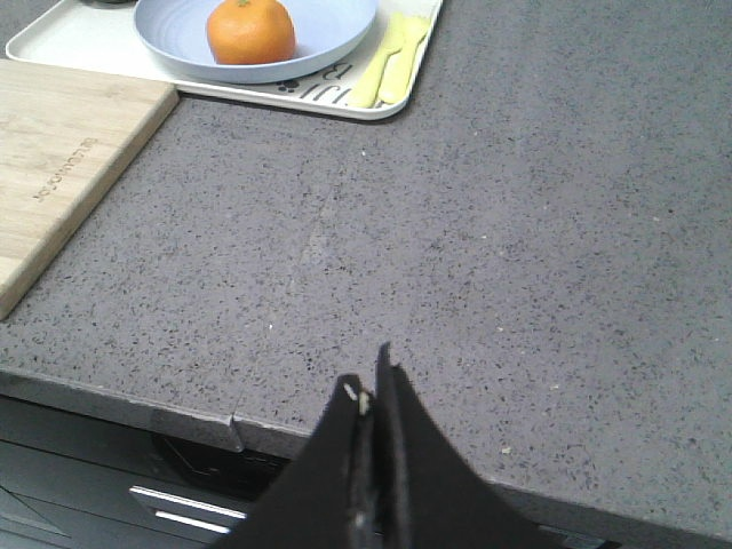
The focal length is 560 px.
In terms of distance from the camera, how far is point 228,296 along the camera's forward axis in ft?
1.140

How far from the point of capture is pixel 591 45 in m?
0.536

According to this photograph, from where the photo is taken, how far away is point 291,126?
0.460 meters

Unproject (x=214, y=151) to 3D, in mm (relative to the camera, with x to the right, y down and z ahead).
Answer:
(-115, -85, 439)

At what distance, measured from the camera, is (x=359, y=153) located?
43.5 centimetres

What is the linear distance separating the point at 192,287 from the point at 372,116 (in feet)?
0.662

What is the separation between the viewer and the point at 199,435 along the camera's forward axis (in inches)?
12.40

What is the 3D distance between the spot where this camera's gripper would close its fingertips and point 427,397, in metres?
0.192

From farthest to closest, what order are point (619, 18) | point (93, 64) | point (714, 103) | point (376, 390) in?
point (619, 18) > point (93, 64) > point (714, 103) > point (376, 390)

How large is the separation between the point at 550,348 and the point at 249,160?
0.255m

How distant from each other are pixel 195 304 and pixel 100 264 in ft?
0.251

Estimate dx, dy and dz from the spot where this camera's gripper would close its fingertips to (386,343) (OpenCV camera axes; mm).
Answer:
(10, 14, 198)

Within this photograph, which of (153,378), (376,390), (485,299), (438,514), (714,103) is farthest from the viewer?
(714,103)

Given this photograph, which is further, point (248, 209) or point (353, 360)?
point (248, 209)

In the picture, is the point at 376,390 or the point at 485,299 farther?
the point at 485,299

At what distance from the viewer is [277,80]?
479 millimetres

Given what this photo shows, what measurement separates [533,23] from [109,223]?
0.440m

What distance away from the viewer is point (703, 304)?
1.113 ft

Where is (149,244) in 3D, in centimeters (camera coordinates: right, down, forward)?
(-14.3, -1.1, 37.8)

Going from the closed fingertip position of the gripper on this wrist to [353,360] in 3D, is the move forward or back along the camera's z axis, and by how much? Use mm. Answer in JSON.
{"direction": "forward", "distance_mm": 200}

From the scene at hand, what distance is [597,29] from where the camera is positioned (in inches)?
21.86

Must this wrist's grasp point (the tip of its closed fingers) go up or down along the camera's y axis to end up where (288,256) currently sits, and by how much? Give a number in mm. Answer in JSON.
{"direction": "up", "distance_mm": 35}

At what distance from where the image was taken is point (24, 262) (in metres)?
0.353

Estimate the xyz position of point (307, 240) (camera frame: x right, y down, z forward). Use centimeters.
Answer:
(-3.7, -1.4, 37.6)

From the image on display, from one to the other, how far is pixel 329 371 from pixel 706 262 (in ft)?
0.817

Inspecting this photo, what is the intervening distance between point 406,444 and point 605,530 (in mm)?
243

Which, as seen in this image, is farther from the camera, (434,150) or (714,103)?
(714,103)
